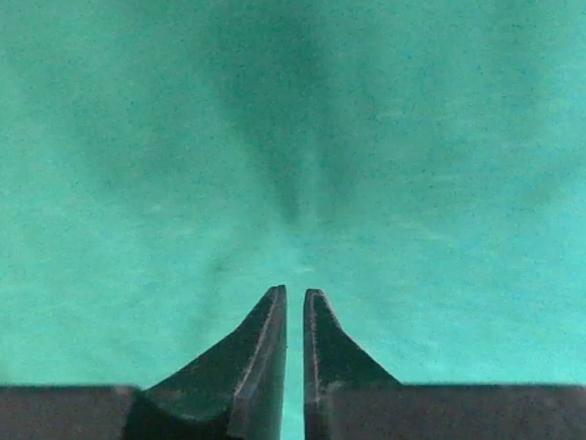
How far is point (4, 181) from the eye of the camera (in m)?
0.165

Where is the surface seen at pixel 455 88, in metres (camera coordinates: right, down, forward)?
(0.045, -0.036, 0.142)

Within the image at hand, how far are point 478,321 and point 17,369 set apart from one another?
0.591 ft

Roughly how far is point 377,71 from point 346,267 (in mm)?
66

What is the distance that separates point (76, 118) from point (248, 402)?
0.114m

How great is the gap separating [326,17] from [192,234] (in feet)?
0.261

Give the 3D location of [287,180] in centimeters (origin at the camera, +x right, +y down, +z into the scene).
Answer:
(-0.2, -1.2, 15.9)

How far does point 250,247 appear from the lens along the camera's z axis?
0.172 metres

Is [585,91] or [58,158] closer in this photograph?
[585,91]

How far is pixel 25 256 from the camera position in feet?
0.588

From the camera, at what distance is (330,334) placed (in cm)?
10.4

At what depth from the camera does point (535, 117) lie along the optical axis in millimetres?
144

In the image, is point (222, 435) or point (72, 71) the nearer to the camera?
point (222, 435)

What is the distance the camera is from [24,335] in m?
0.198

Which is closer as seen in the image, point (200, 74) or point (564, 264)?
point (200, 74)

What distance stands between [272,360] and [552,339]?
138 mm

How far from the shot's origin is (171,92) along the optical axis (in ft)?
0.484

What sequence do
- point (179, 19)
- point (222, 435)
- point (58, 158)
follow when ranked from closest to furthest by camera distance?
point (222, 435) < point (179, 19) < point (58, 158)

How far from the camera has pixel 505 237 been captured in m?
0.164

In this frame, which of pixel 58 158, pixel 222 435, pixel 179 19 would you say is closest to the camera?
pixel 222 435

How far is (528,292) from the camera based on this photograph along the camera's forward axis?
6.86 inches

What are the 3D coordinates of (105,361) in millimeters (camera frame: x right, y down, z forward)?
(-73, 55, 202)

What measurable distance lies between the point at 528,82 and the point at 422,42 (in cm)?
3.2
